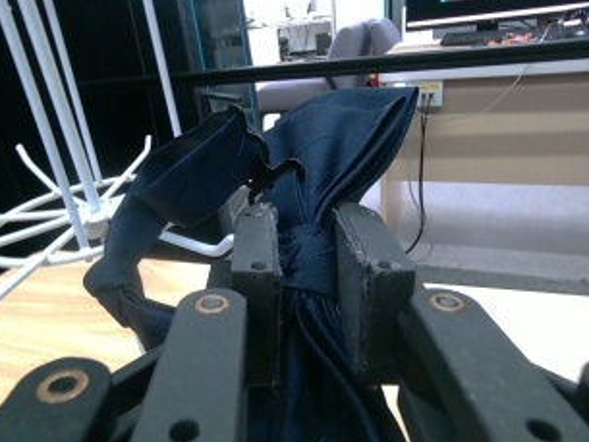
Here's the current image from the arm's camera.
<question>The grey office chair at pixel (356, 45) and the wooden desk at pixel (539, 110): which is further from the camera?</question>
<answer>grey office chair</answer>
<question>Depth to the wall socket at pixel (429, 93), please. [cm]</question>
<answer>130</answer>
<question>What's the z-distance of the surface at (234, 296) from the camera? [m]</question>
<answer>0.07</answer>
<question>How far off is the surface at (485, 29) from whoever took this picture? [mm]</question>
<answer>1536</answer>
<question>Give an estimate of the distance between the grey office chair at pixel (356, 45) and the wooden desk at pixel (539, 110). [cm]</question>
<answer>206</answer>
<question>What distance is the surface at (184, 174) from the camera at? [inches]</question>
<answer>4</answer>
